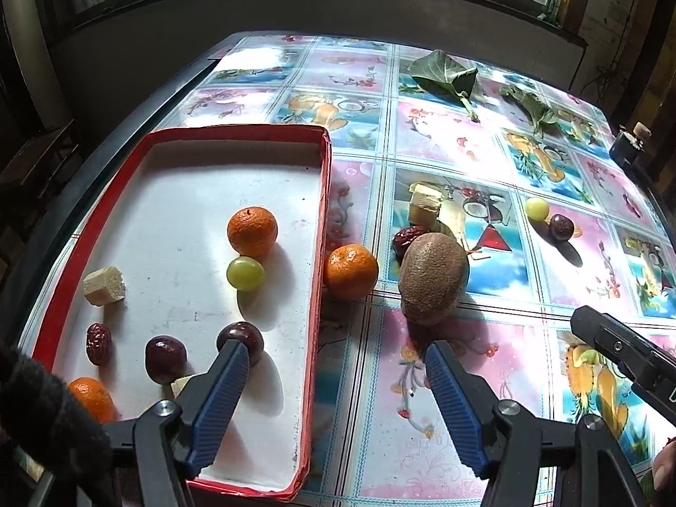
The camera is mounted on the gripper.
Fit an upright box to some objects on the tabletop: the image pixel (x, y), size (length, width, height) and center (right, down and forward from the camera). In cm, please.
- brown kiwi: [434, 272]; [5.3, 4.1, 3.8]; [5.7, 2.1, 19.5] cm

